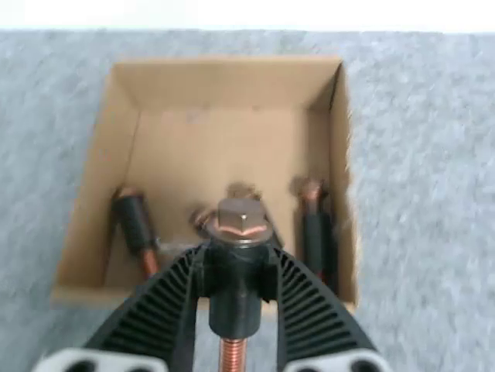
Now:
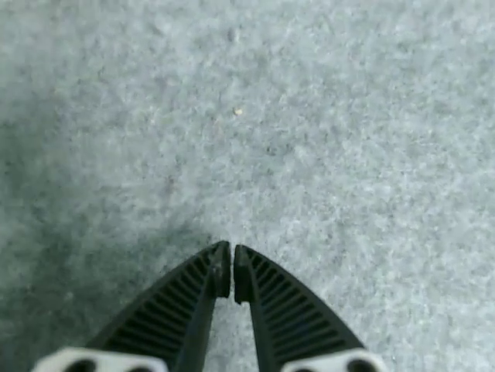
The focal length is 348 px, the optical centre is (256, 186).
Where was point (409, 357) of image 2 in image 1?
out of view
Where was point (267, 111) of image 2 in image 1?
out of view
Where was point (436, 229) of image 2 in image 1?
out of view
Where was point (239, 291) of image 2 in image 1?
on the gripper
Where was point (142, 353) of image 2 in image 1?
on the gripper
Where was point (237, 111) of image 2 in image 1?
out of view
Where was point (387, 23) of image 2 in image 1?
out of view
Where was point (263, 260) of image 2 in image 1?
on the gripper
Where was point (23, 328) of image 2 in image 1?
out of view
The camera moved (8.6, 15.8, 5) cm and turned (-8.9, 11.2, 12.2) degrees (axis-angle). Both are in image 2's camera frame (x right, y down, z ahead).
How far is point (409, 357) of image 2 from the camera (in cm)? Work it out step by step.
In image 1: out of view, so can't triangulate
Depth by eye ≈ 13.2 cm
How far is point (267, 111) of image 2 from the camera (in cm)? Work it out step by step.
In image 1: out of view, so can't triangulate
Depth by eye ≈ 15.6 cm
